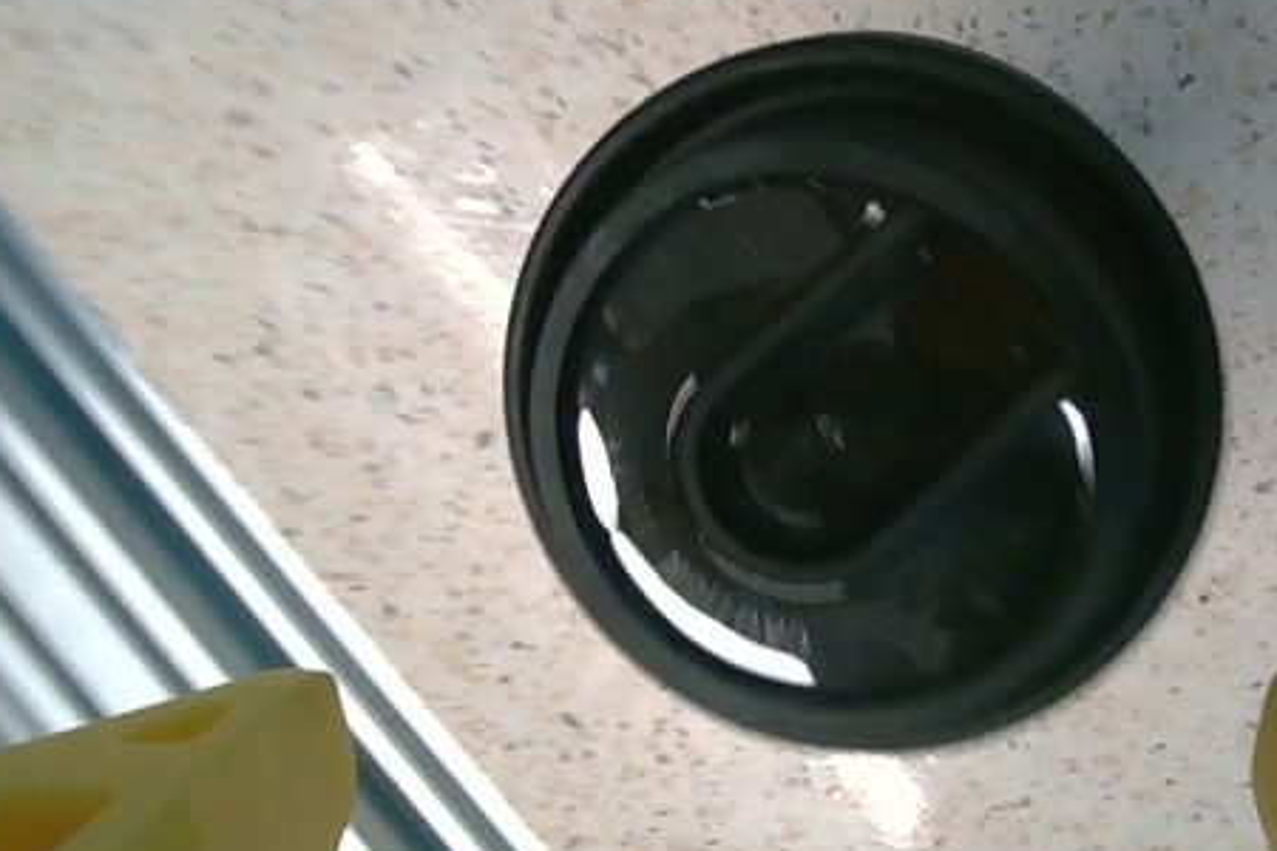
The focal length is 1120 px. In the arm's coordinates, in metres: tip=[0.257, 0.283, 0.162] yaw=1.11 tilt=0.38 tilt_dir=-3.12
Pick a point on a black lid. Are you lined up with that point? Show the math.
Black lid: at (861, 395)
Where the gripper would land: (854, 581)
Error right in the picture ≈ 0.001 m
Error up in the picture ≈ 0.021 m
Picture right, in the arm's axes = (cos(yaw), sin(yaw)) = (cos(1.11), sin(1.11)) = (0.445, 0.896)
Picture up, in the arm's axes = (-sin(yaw), cos(yaw)) = (-0.896, 0.445)
Move = error right · picture right + error up · picture up = 0.001 · (0.445, 0.896) + 0.021 · (-0.896, 0.445) = (-0.018, 0.010) m
New position = tip + move = (0.257, 0.283) + (-0.018, 0.010) = (0.239, 0.293) m
Length of the move = √((-0.018)² + 0.010²) = 0.021 m
Lined up (within 0.02 m)? 0.021 ≥ 0.02, so no
